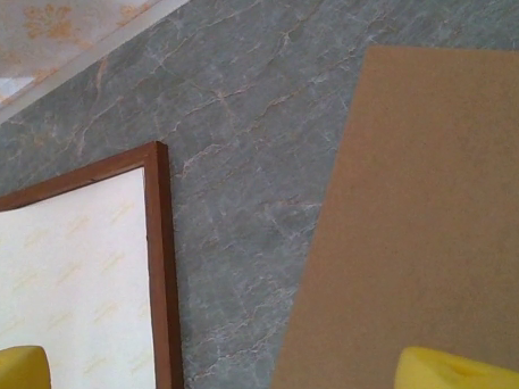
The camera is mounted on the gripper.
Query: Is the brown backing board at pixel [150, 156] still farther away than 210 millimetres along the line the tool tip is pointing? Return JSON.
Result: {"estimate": true}
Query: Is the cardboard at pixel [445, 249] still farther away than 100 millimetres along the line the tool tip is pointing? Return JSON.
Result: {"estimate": true}
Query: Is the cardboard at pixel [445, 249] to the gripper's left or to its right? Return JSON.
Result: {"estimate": "right"}
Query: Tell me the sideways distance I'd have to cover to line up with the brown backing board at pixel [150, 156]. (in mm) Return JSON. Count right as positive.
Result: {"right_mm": -61}
